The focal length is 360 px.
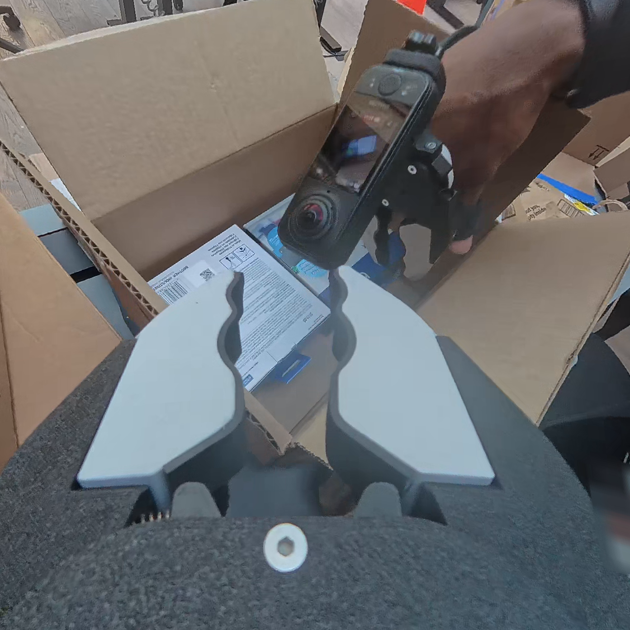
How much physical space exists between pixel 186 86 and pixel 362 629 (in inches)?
13.05

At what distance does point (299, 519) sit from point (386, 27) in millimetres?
374

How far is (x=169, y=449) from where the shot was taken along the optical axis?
0.07m

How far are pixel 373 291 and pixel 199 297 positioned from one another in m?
0.05

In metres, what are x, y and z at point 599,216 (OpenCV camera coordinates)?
(0.208, -0.074, 0.283)

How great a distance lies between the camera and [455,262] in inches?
13.89

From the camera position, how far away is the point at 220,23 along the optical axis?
27.7 centimetres

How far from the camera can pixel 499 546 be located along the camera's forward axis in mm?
57

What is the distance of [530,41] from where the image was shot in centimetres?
21.0

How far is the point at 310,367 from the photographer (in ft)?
1.23

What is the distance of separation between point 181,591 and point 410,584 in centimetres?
2.9

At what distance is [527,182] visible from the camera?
12.23 inches

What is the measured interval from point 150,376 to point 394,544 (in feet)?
0.19

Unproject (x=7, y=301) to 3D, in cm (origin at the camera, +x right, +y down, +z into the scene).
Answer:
(-31.3, -1.4, 34.5)

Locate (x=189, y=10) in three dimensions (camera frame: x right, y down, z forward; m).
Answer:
(-0.792, -1.901, 2.125)

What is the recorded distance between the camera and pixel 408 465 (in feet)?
0.22

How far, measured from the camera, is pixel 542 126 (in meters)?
0.28

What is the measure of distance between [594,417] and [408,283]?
0.21m
